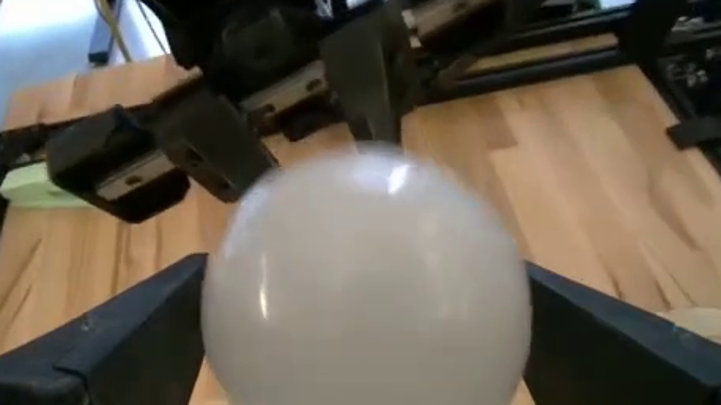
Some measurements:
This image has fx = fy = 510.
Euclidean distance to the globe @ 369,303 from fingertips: 33 mm
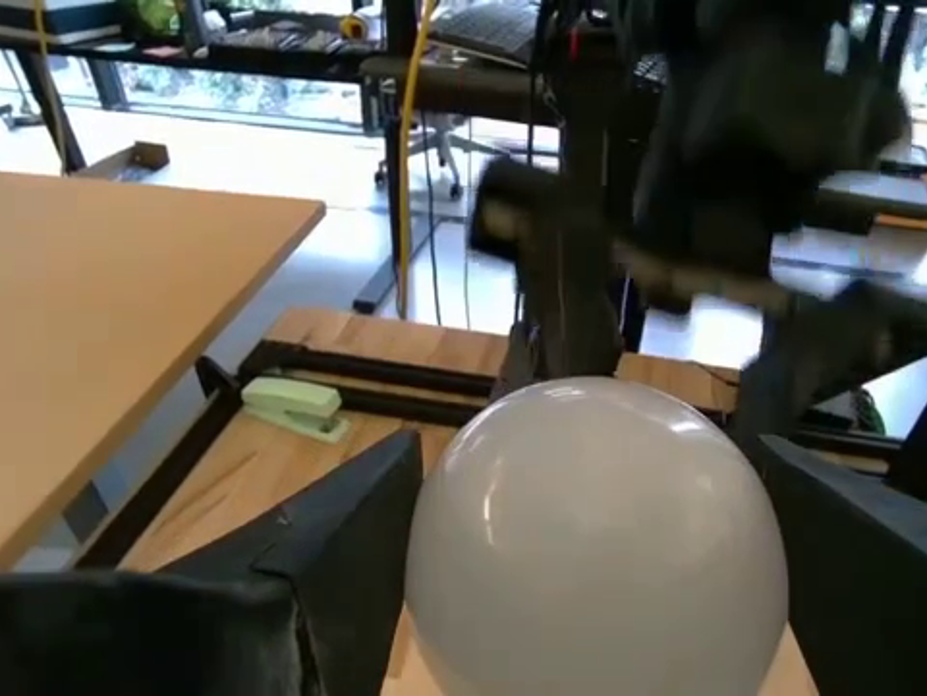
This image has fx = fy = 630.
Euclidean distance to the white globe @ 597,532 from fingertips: 28 mm
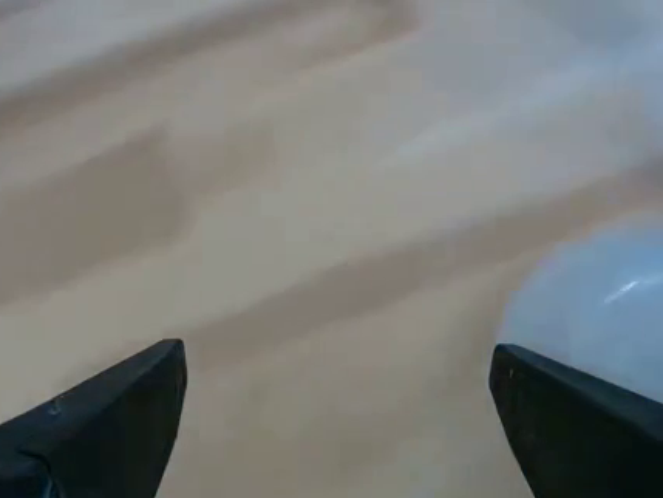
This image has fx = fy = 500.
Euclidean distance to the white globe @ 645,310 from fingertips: 104 mm
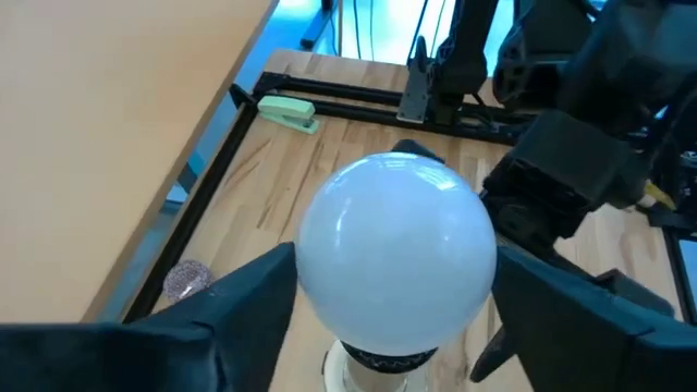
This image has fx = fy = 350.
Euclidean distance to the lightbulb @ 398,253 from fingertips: 22 mm
